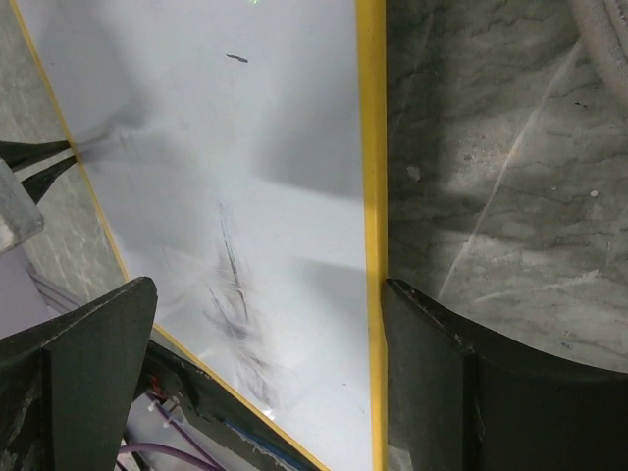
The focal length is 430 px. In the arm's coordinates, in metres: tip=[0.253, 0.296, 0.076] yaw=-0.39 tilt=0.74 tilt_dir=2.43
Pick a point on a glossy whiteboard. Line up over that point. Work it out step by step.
Glossy whiteboard: at (205, 87)
Where the gripper would land: (337, 232)
Offset right in the image ≈ -0.078 m
Offset up in the image ≈ 0.042 m
Image right, in the arm's axes = (cos(yaw), sin(yaw)) = (cos(-0.39), sin(-0.39)) = (0.925, -0.380)
Image up, in the arm's axes = (-sin(yaw), cos(yaw)) = (0.380, 0.925)
Move = offset right · image right + offset up · image up = -0.078 · (0.925, -0.380) + 0.042 · (0.380, 0.925) = (-0.056, 0.068) m
Target = tip + move = (0.253, 0.296) + (-0.056, 0.068) = (0.197, 0.364) m
Length of the move = √((-0.056)² + 0.068²) = 0.088 m
Lined up before the move (within 0.02 m)? 0.088 ≥ 0.02, so no
